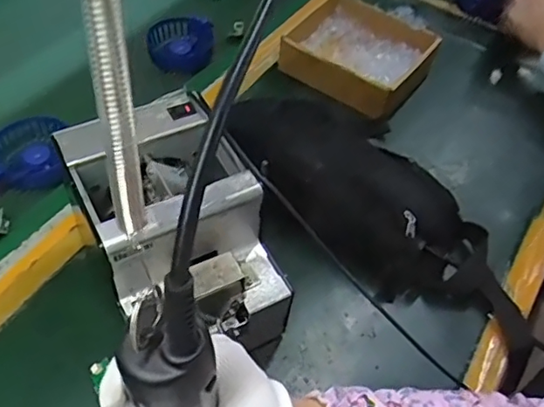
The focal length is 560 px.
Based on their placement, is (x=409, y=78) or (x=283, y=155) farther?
(x=409, y=78)

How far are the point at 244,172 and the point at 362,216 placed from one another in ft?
0.458

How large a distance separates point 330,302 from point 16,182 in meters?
0.330

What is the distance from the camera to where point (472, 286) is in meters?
0.510

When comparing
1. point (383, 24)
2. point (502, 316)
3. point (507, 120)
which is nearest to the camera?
point (502, 316)

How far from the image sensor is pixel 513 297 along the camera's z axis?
0.533 m

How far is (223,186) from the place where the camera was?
15.64 inches

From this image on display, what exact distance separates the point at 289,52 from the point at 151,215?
33.9 cm

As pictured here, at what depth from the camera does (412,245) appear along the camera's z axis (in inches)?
19.68

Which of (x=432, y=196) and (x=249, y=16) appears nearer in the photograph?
(x=432, y=196)

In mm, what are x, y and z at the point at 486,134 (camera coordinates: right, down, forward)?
(232, -75, 610)

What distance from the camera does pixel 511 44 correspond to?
0.641 meters

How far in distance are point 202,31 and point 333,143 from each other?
10.52 inches

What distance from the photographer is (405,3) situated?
727mm

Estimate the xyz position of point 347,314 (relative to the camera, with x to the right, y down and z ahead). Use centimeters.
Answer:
(6.8, 10.0, 50.1)

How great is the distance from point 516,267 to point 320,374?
21.4 cm

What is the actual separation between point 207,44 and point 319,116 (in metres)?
0.200

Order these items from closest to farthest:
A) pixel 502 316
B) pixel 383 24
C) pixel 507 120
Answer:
pixel 502 316 < pixel 507 120 < pixel 383 24

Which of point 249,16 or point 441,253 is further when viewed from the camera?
point 249,16

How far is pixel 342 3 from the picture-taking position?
68.8 centimetres

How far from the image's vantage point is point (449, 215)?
53.2cm

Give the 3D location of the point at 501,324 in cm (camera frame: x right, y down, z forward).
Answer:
(20.3, 10.7, 49.8)

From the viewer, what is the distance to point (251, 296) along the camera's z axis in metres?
0.424
